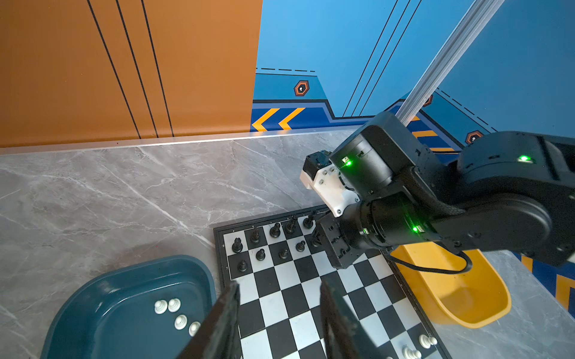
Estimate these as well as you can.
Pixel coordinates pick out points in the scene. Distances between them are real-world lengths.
Tell me the distance between point (465, 179) and point (408, 341).
Answer: 11.4 inches
Tell me the distance between point (275, 249) and point (390, 118).
Answer: 10.4 inches
Tell me the distance between point (426, 121) and point (260, 139).
Answer: 23.5 inches
